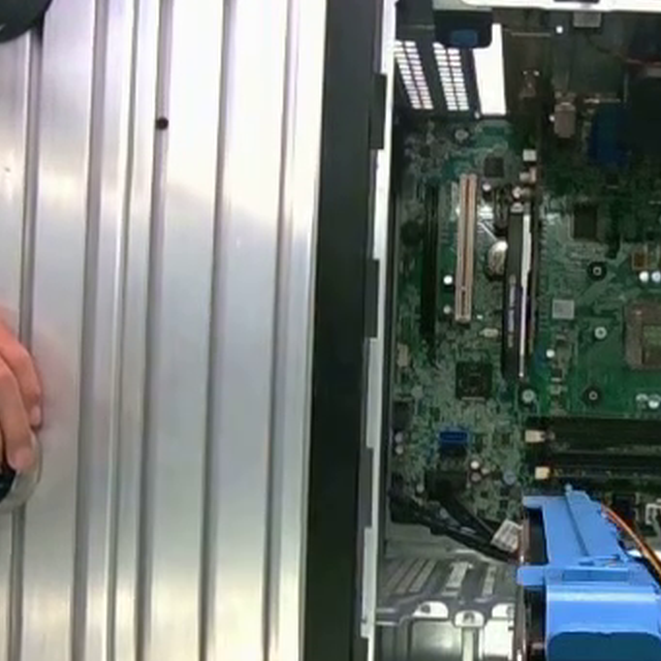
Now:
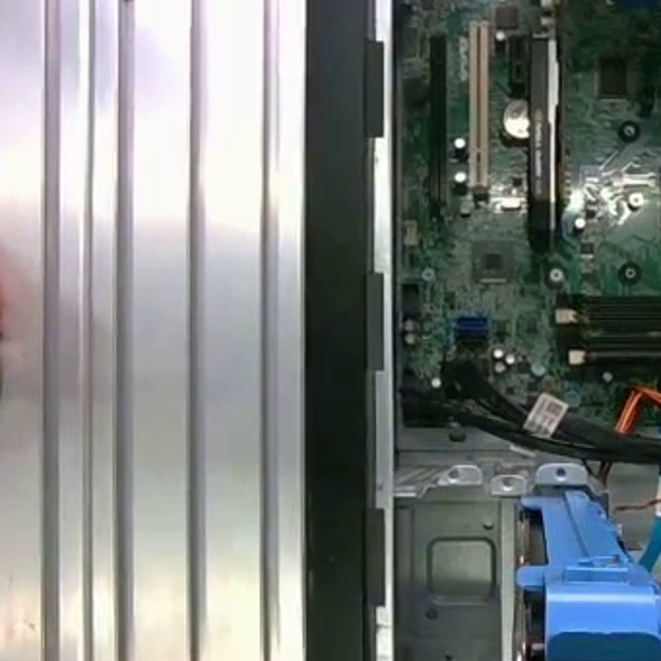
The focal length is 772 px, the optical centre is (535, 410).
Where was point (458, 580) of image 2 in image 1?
[434, 654]
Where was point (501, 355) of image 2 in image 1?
[477, 466]
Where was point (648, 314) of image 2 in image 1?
[606, 434]
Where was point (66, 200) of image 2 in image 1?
[102, 307]
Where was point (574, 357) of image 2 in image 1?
[540, 473]
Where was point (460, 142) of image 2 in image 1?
[448, 278]
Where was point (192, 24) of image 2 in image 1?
[218, 155]
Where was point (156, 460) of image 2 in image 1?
[173, 539]
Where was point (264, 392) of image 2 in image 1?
[270, 483]
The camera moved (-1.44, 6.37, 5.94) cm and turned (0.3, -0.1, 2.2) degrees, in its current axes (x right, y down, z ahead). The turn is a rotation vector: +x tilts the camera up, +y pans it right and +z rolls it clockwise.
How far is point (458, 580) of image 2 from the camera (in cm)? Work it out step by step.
Match in image 1: (434, 654)
Lens distortion: small
With the camera's turn undone = (434, 654) rotated by (-0.3, 0.1, -2.2) degrees = (445, 662)
Disparity in y = 662 - 580 = 82 px
Pixels from centre = 662 - 410 = 252 px
Depth = (focal length * move down - pixels from centre * move ahead) / disparity = (772 * 6.37 - 252 * 5.94) / 82 = (4917.64 - 1496.88) / 82 = 3420.76 / 82 = 41.7 cm
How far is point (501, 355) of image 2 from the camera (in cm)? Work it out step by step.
Match in image 1: (477, 466)
Lens distortion: small
With the camera's turn undone = (477, 466) rotated by (-0.3, 0.1, -2.2) degrees = (481, 472)
Disparity in y = 472 - 355 = 117 px
Pixels from centre = 472 - 410 = 62 px
Depth = (focal length * move down - pixels from centre * move ahead) / disparity = (772 * 6.37 - 62 * 5.94) / 117 = (4917.64 - 368.28) / 117 = 4549.36 / 117 = 38.9 cm
